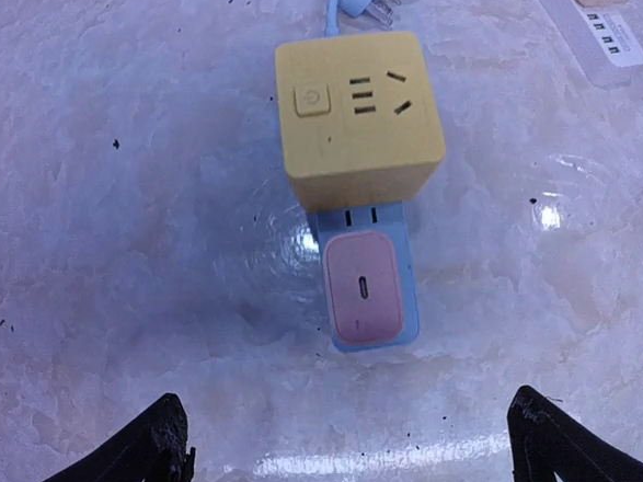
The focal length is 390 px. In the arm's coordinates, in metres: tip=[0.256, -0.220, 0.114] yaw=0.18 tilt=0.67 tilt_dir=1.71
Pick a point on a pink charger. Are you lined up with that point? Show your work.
Pink charger: at (364, 283)
Going straight down, the gripper lands at: (338, 359)
Gap right in the picture ≈ 0.009 m
Gap up in the picture ≈ 0.038 m
Picture right, in the arm's axes = (cos(yaw), sin(yaw)) = (cos(0.18), sin(0.18)) = (0.984, 0.179)
Picture up, in the arm's axes = (-sin(yaw), cos(yaw)) = (-0.179, 0.984)
Move = gap right * picture right + gap up * picture up = 0.009 * (0.984, 0.179) + 0.038 * (-0.179, 0.984) = (0.002, 0.039) m
New position = tip + move = (0.256, -0.220) + (0.002, 0.039) = (0.258, -0.181) m
Length of the move = sqrt(0.002^2 + 0.039^2) = 0.039 m
Lined up (within 0.02 m)? 0.039 >= 0.02, so no
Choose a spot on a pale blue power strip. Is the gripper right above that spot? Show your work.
Pale blue power strip: at (330, 222)
Going straight down, the gripper lands at: (338, 359)
Gap right in the picture ≈ -0.004 m
Gap up in the picture ≈ 0.070 m
Picture right, in the arm's axes = (cos(yaw), sin(yaw)) = (cos(0.18), sin(0.18)) = (0.984, 0.179)
Picture up, in the arm's axes = (-sin(yaw), cos(yaw)) = (-0.179, 0.984)
Move = gap right * picture right + gap up * picture up = -0.004 * (0.984, 0.179) + 0.070 * (-0.179, 0.984) = (-0.016, 0.068) m
New position = tip + move = (0.256, -0.220) + (-0.016, 0.068) = (0.240, -0.152) m
Length of the move = sqrt((-0.016)^2 + 0.068^2) = 0.070 m
Lined up (within 0.02 m)? 0.070 >= 0.02, so no
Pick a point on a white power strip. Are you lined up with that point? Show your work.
White power strip: at (605, 45)
Going straight down, the gripper lands at: (338, 359)
Gap right in the picture ≈ 0.195 m
Gap up in the picture ≈ 0.197 m
Picture right, in the arm's axes = (cos(yaw), sin(yaw)) = (cos(0.18), sin(0.18)) = (0.984, 0.179)
Picture up, in the arm's axes = (-sin(yaw), cos(yaw)) = (-0.179, 0.984)
Move = gap right * picture right + gap up * picture up = 0.195 * (0.984, 0.179) + 0.197 * (-0.179, 0.984) = (0.157, 0.229) m
New position = tip + move = (0.256, -0.220) + (0.157, 0.229) = (0.413, 0.009) m
Length of the move = sqrt(0.157^2 + 0.229^2) = 0.278 m
Lined up (within 0.02 m)? 0.278 >= 0.02, so no
